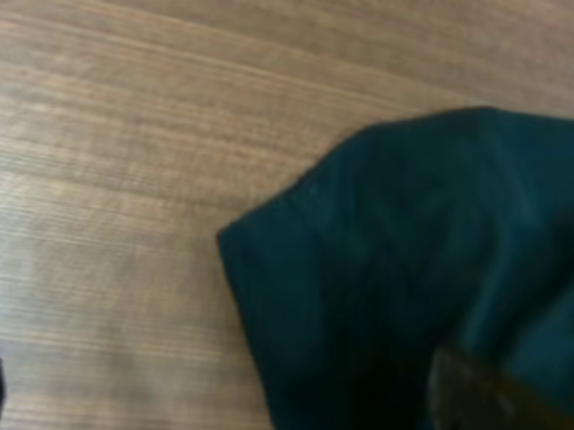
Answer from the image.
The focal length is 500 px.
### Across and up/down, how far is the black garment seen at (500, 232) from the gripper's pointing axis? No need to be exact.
right: 0.12 meters, down: 0.04 meters

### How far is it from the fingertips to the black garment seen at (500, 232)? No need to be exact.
0.17 meters

